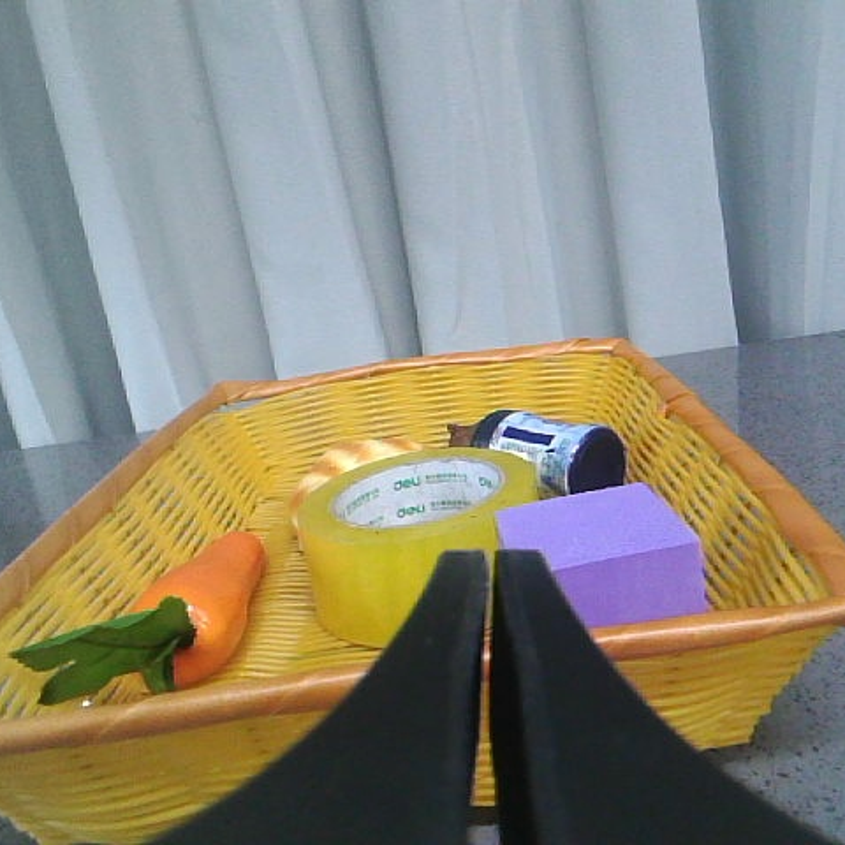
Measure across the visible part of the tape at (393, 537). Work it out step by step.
Real span ≈ 11.0 cm
Edge pixels: (313, 599), (487, 450)
Span in the image = √((487 − 313)² + (599 − 450)²) = 229 px
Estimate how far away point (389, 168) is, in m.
0.73
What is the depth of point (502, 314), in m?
0.75
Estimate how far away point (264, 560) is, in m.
0.44
